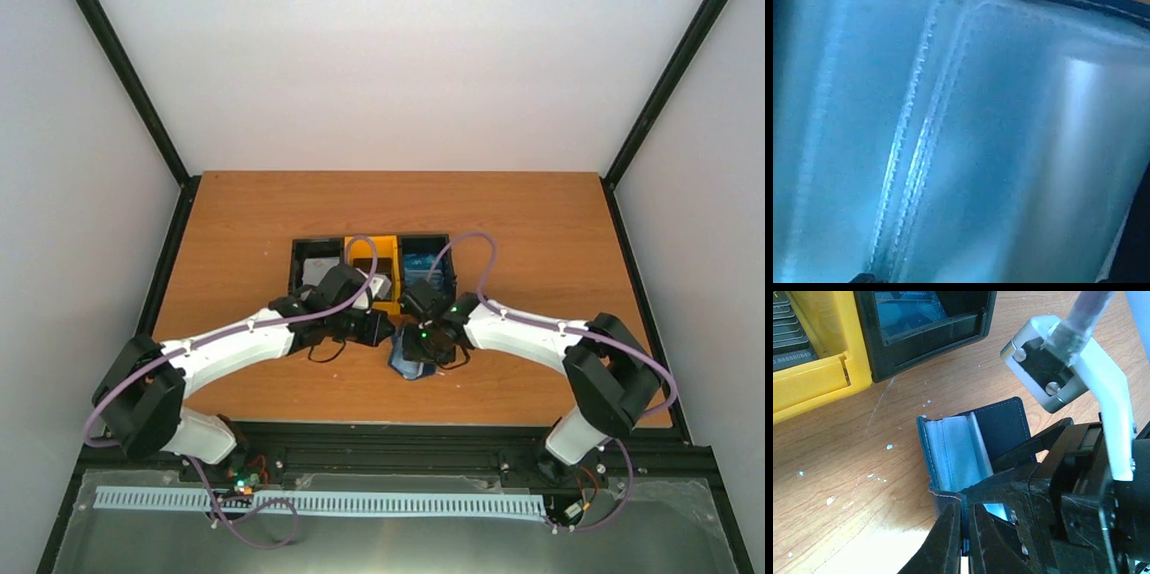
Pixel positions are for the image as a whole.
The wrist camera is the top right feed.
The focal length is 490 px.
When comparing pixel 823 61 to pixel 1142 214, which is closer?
pixel 823 61

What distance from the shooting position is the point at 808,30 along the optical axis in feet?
0.283

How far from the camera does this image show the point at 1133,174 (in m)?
0.082

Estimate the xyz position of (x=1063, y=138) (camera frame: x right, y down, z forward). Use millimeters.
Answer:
(16, -1, 75)

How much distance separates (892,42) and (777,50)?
2.2 cm

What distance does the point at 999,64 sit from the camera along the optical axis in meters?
0.076

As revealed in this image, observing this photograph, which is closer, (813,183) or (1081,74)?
(1081,74)

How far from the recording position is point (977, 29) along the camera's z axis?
75 millimetres

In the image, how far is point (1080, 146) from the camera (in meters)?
0.075

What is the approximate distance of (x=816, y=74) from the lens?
0.088m

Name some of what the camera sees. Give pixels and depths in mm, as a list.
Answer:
- pockets [958, 145]: 82 mm

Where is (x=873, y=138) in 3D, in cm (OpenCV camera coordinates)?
(-1.5, -0.1, 8.7)

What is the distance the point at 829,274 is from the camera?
3.81 inches

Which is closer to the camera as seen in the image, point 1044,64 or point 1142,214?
point 1044,64

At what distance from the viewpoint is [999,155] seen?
0.261 ft

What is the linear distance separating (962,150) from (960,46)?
17 millimetres
